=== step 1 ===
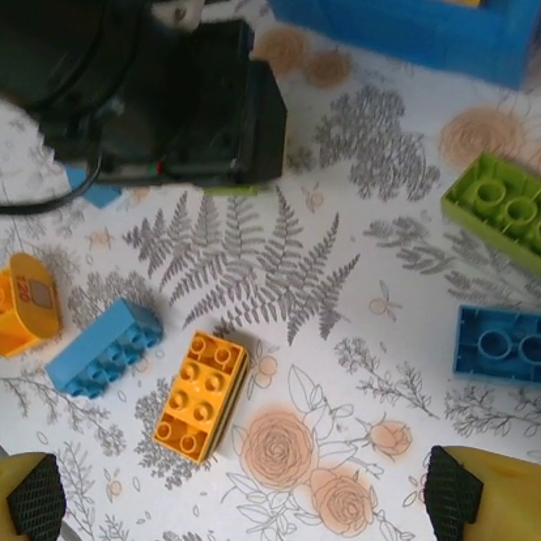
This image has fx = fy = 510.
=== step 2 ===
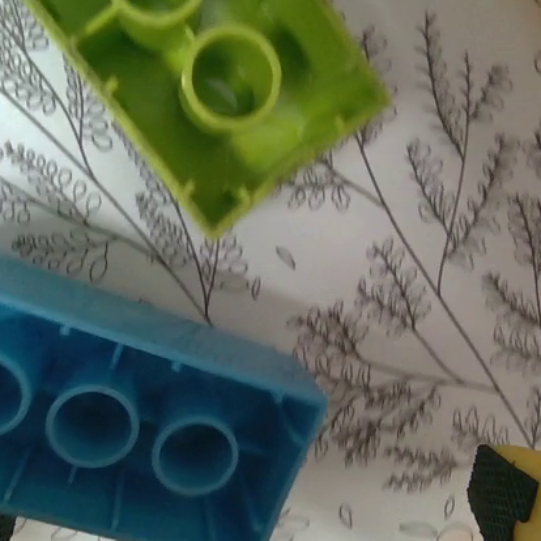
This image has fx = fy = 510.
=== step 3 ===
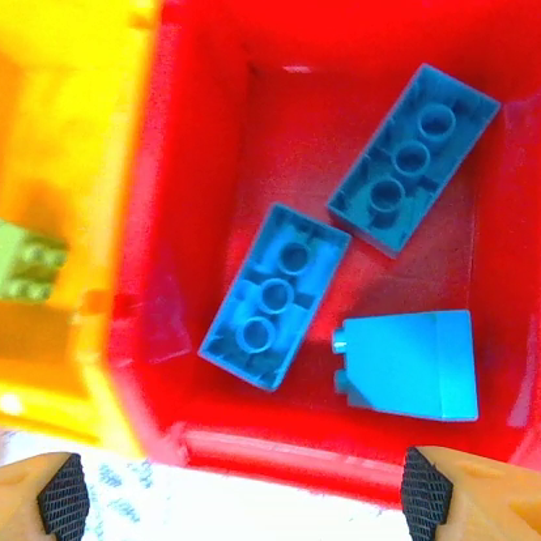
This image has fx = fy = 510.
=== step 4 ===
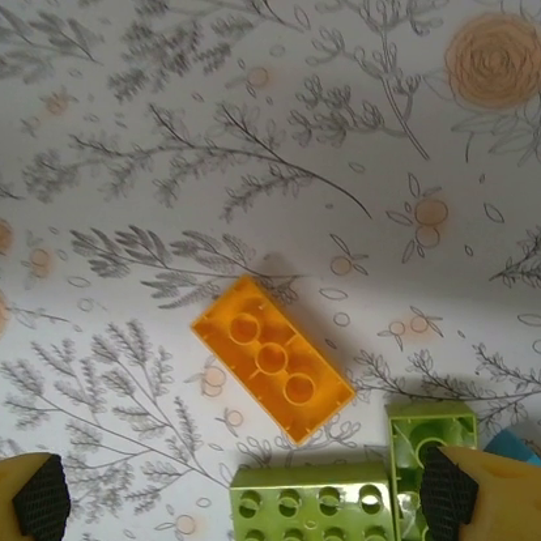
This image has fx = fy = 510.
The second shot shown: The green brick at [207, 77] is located 7 cm from the end effector's fingertips.
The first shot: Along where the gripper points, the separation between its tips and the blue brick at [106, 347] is 17 cm.
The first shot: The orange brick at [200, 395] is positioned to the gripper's left.
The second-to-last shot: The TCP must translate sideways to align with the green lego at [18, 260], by 9 cm left.
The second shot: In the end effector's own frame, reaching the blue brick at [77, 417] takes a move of 3 cm left, 2 cm up and 1 cm back.
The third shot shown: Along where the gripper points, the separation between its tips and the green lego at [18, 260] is 12 cm.
